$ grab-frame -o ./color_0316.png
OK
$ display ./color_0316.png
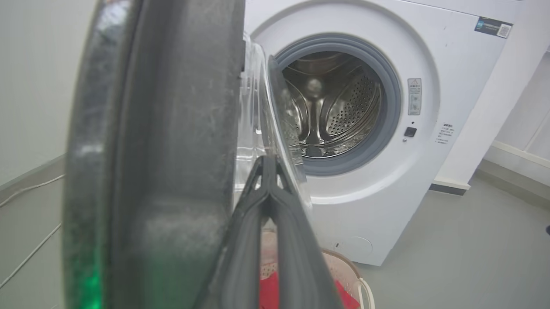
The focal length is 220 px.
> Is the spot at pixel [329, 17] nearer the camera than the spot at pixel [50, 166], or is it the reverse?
Weighing the spot at pixel [329, 17] against the spot at pixel [50, 166] for camera distance, the nearer is the spot at pixel [329, 17].
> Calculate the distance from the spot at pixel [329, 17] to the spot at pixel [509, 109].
The actual distance between the spot at pixel [329, 17] and the spot at pixel [509, 109] is close to 45.1 inches.
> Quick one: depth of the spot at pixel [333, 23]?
The depth of the spot at pixel [333, 23] is 16.4 inches.
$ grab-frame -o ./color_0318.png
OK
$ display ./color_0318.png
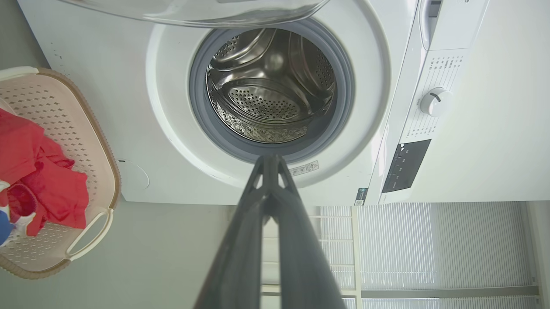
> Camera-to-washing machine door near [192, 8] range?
The distance between the camera and the washing machine door near [192, 8] comes out to 14.3 inches.
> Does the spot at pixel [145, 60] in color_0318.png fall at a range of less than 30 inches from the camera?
yes
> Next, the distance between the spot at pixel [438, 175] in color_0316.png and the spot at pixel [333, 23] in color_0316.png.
The estimated distance from the spot at pixel [333, 23] in color_0316.png to the spot at pixel [438, 175] in color_0316.png is 44.3 inches.
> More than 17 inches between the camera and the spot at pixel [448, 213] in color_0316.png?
yes
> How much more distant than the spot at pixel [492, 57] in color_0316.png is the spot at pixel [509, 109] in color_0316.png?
From the camera, the spot at pixel [509, 109] in color_0316.png is more distant than the spot at pixel [492, 57] in color_0316.png by 22.4 inches.
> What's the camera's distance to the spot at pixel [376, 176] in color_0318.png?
The spot at pixel [376, 176] in color_0318.png sits 21.6 inches from the camera.
